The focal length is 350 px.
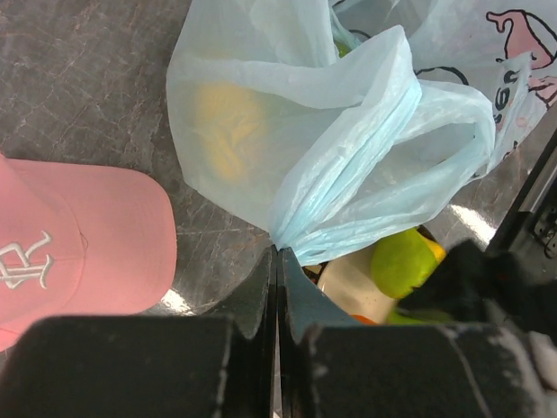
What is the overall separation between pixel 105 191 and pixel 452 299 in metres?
0.29

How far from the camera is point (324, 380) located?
3.2cm

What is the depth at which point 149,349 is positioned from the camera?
32mm

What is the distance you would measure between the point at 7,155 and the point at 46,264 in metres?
0.12

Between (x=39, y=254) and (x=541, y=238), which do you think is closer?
(x=39, y=254)

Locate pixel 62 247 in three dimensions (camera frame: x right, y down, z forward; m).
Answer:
(-0.170, 0.030, 0.276)

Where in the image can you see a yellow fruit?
(227,127)

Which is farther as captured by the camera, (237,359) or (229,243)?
(229,243)

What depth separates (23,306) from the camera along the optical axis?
0.883ft

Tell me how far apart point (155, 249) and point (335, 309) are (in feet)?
0.88

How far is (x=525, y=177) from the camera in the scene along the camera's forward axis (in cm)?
52.9

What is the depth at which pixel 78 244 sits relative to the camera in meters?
0.29

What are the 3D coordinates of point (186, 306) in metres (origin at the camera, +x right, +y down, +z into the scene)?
(-0.097, 0.103, 0.373)

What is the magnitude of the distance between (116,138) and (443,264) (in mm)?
313

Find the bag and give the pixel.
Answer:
(330,145)

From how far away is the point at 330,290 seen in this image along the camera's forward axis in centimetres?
41.4

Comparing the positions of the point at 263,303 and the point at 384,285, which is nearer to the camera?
the point at 263,303

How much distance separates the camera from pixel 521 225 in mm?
530

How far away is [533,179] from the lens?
0.54m
